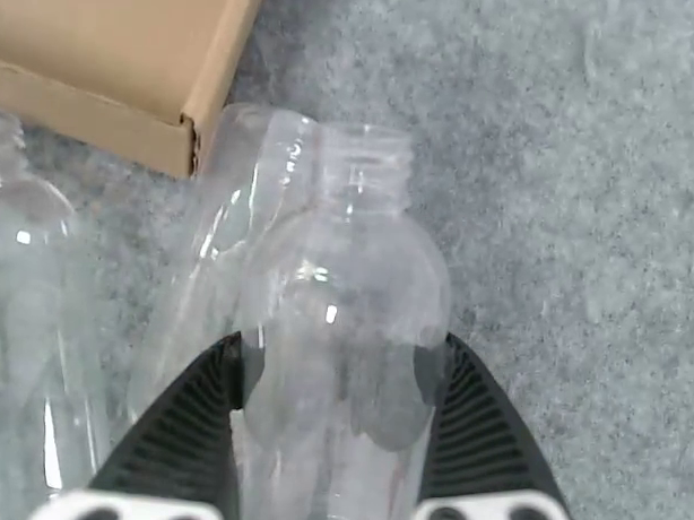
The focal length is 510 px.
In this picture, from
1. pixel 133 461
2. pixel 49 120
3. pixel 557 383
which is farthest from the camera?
pixel 557 383

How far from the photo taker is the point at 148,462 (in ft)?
0.281

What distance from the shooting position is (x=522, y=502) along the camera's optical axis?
77mm

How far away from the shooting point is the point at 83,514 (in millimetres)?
71

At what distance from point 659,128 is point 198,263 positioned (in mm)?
207

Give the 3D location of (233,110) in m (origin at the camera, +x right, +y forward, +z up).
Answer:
(-0.038, 0.173, 0.050)

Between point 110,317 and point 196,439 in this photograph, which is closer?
point 196,439

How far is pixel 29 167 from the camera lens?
0.155 meters

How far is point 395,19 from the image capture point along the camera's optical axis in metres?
0.193

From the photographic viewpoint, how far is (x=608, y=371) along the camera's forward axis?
0.685 feet

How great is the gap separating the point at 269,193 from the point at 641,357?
0.555ft

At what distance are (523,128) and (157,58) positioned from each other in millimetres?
139

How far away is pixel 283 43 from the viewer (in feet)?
0.591

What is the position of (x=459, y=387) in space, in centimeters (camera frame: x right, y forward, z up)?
(2.5, 11.1, -2.8)

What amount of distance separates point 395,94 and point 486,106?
1.54 inches

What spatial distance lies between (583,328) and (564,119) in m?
0.087

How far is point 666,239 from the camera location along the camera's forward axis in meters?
0.223

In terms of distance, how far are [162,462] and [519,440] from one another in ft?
0.206

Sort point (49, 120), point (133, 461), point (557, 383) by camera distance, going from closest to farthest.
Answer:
point (133, 461)
point (49, 120)
point (557, 383)

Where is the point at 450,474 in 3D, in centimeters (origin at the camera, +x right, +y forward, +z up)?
(1.8, 8.9, -3.7)

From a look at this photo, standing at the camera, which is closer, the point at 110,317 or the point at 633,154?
the point at 110,317

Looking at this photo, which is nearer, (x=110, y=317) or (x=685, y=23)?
(x=110, y=317)

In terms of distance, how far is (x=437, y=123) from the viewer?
0.195 m
